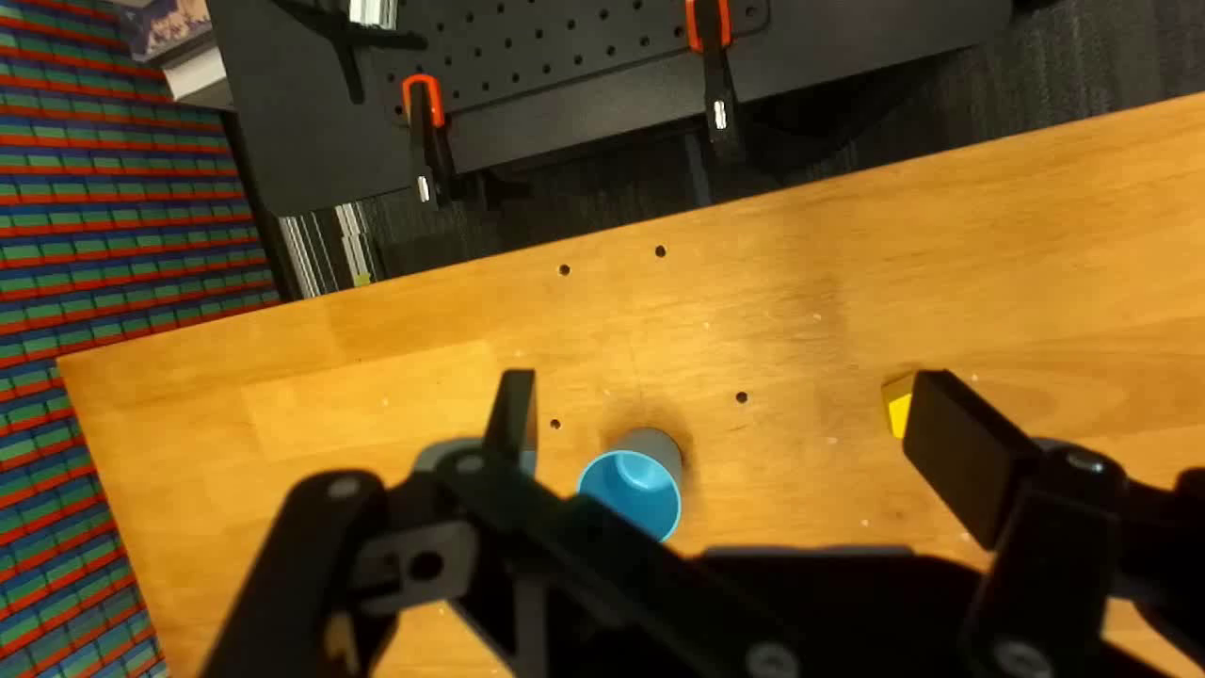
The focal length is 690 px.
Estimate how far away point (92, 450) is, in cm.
74.5
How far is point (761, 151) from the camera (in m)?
1.195
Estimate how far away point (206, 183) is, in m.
1.287
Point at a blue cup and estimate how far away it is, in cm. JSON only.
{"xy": [629, 478], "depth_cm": 57.5}
